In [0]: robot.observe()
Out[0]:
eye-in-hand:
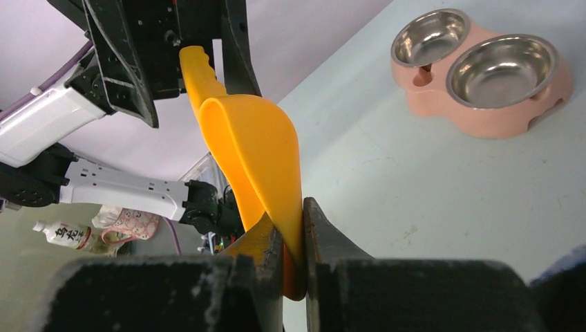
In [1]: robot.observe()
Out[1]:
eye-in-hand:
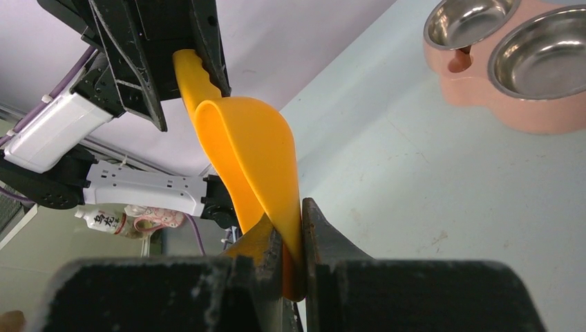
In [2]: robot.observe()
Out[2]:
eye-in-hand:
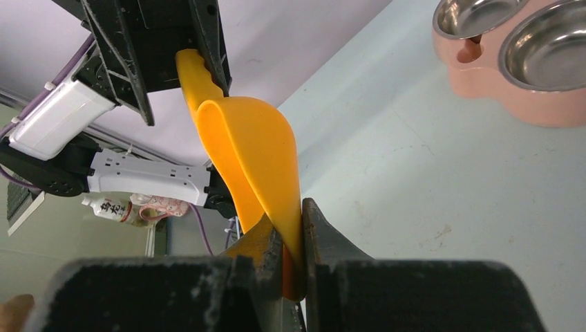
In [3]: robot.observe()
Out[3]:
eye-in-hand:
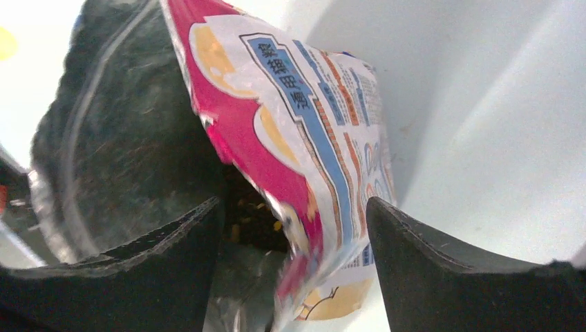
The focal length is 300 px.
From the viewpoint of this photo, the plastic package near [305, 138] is 16 centimeters away.
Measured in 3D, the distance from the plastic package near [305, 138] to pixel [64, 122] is 13 centimeters.
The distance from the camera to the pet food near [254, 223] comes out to 33 centimeters.
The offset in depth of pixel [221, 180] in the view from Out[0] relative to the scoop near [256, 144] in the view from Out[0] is 67 centimeters.
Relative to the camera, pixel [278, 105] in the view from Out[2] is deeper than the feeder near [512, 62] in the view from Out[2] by 47 centimeters.
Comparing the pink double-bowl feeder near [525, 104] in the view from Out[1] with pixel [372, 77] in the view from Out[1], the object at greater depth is pixel [372, 77] in the view from Out[1].
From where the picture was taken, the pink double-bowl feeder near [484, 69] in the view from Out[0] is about 47 centimeters away.
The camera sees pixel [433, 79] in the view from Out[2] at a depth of 50 centimeters.
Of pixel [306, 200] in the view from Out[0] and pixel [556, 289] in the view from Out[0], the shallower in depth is pixel [306, 200] in the view from Out[0].
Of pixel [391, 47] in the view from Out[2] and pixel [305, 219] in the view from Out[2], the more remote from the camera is pixel [391, 47] in the view from Out[2].
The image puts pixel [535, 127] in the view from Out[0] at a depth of 41 centimeters.
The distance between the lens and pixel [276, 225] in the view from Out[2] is 10 centimeters.
